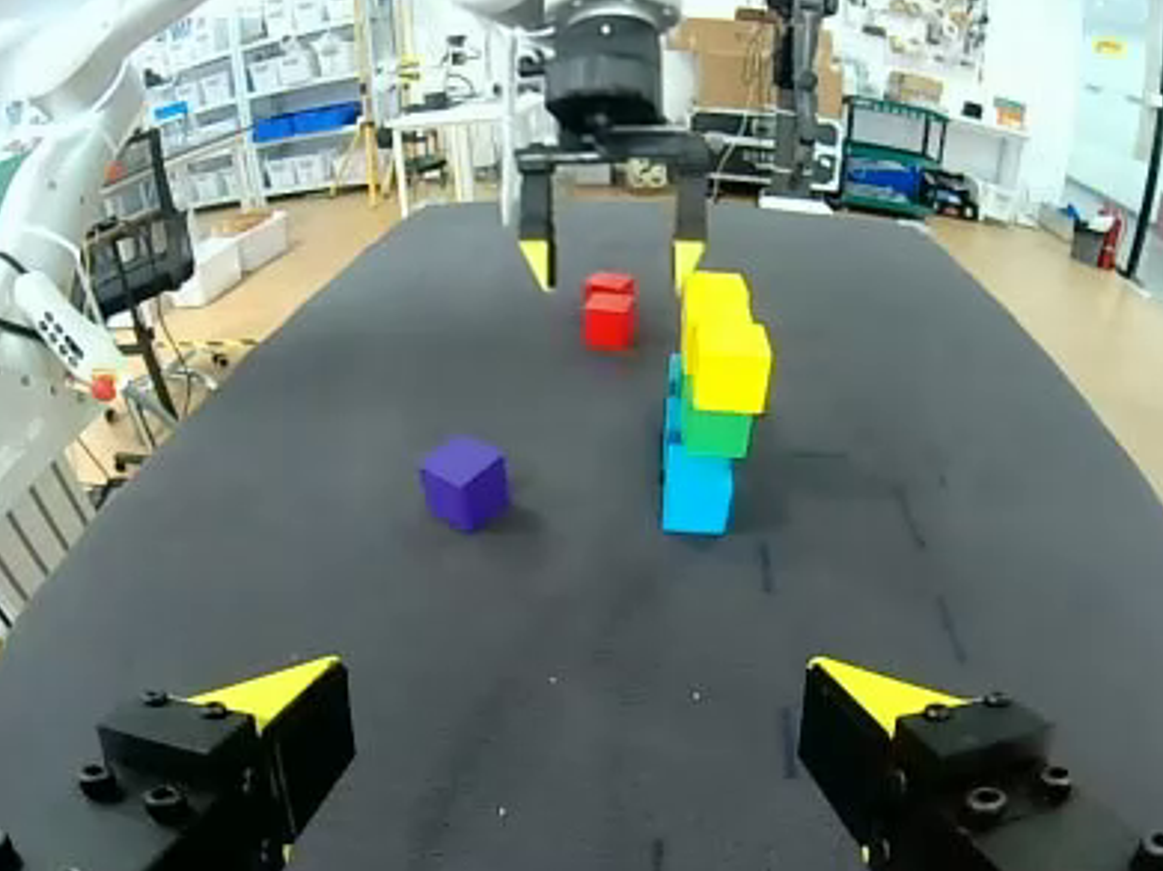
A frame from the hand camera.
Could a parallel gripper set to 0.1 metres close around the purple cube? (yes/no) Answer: Yes
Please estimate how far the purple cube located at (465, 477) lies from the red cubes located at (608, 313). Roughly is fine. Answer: 0.19 metres
